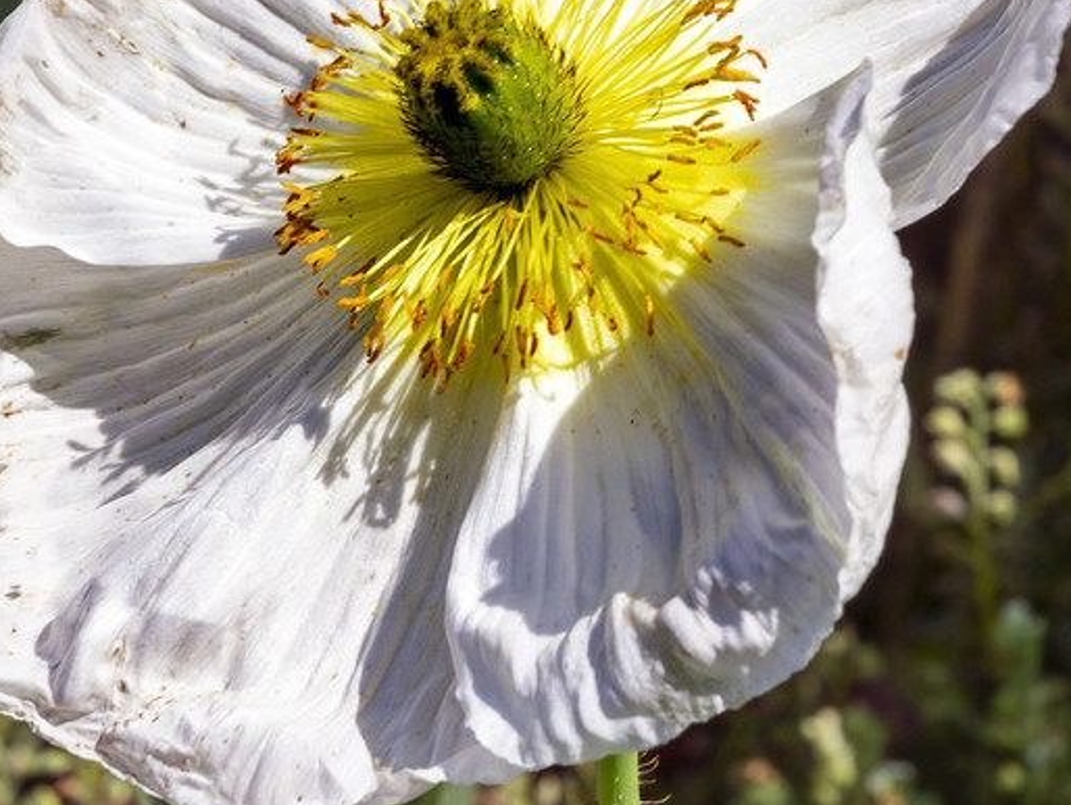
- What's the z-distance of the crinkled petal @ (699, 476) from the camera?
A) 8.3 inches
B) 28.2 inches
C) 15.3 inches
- A
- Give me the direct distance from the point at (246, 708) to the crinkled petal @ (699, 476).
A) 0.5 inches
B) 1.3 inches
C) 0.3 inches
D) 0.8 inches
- B
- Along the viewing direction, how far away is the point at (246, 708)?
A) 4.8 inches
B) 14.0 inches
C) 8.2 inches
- C
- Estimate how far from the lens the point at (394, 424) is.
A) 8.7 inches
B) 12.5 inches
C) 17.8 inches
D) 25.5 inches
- A
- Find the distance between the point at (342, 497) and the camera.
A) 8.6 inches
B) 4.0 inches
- A
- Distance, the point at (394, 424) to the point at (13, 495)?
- 1.0 inches.
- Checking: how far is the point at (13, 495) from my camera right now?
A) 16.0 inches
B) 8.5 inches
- B
